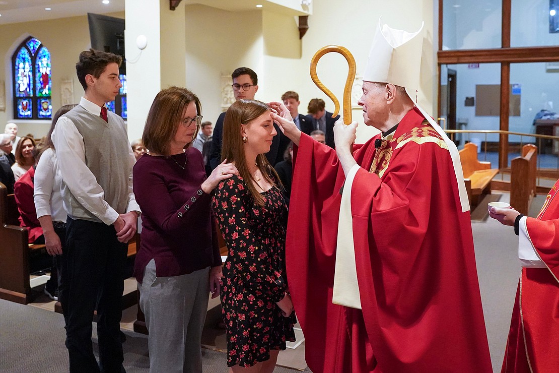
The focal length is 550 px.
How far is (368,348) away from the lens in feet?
6.30

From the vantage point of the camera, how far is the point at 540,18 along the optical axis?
10.6 meters

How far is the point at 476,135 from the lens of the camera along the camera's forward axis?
11375mm

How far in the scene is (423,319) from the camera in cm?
185

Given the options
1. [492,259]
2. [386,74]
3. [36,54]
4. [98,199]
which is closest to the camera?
[386,74]

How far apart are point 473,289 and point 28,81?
45.6 ft

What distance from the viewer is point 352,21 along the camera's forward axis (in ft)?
32.8

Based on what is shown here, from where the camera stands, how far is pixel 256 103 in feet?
6.81

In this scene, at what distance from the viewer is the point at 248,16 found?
916 cm

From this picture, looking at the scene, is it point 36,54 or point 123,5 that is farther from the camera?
point 36,54

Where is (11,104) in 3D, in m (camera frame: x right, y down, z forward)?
(-6.68, -2.04, 13.82)

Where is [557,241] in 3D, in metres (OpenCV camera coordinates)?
(0.98, 0.19, 1.95)

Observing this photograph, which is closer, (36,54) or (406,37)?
(406,37)

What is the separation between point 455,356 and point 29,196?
382 centimetres

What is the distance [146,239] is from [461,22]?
10.5 metres

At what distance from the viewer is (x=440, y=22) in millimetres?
10852

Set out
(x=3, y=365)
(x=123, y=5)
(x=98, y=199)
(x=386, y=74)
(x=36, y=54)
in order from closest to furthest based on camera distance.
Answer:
(x=386, y=74) < (x=98, y=199) < (x=3, y=365) < (x=123, y=5) < (x=36, y=54)

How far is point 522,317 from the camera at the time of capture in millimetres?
2072

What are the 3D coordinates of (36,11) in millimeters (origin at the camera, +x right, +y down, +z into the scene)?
(-5020, -3605, 11438)

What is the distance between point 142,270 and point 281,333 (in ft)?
1.94

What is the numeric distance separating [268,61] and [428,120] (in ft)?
25.2

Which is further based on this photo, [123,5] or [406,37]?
[123,5]

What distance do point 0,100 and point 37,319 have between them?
11.6 meters
